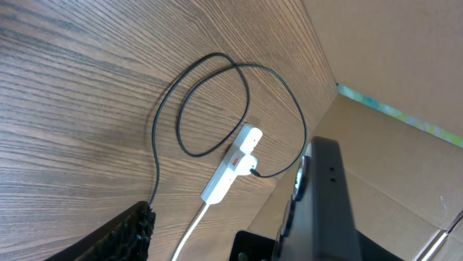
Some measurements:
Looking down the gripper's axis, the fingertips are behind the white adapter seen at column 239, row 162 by 348mm.
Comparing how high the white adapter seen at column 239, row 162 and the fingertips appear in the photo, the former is higher.
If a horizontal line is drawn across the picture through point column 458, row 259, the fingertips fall above it.
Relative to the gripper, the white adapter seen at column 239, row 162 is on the right.
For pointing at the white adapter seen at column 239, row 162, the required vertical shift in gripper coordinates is down.
